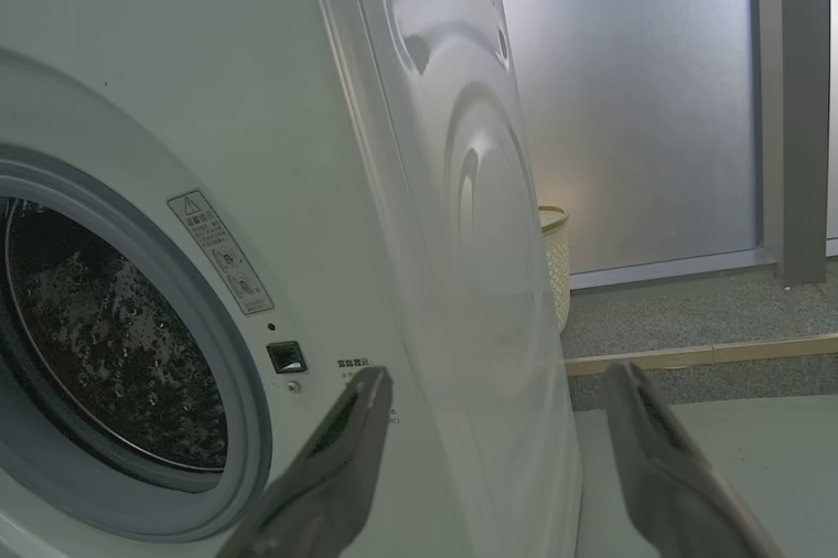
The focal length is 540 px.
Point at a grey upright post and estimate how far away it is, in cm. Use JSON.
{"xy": [792, 96], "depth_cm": 97.1}
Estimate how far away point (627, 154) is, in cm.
119.5
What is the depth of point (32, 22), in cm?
27.6
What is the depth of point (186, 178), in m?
0.307
